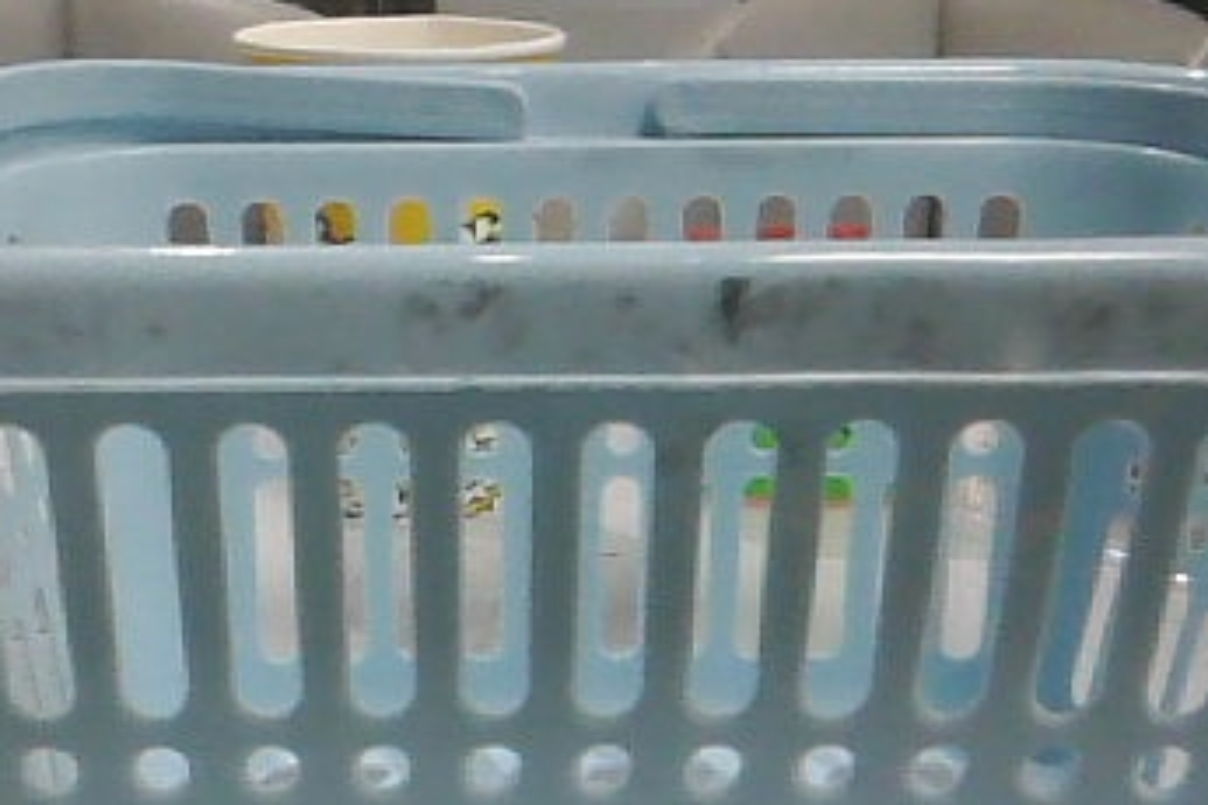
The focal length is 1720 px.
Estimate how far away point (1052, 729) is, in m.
0.292
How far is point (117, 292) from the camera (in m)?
0.238
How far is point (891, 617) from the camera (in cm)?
28.0
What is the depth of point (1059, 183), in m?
0.440
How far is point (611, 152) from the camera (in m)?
0.444
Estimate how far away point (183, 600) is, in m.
0.280
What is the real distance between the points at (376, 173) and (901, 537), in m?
0.221
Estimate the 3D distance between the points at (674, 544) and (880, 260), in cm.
5.8
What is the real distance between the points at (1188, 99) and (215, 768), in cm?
29.2
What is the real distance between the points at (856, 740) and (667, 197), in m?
0.202
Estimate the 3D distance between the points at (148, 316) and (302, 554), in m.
0.052
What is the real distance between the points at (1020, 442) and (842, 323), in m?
0.045
